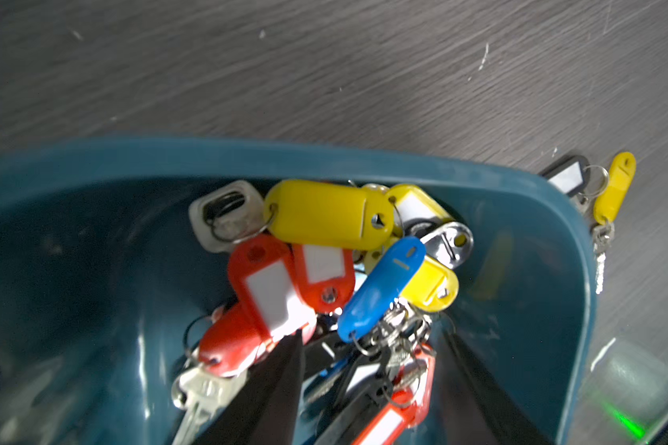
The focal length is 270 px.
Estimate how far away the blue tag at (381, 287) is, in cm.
9.2
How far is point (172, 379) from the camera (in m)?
0.106
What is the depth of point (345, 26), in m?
0.106
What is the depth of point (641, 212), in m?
0.205
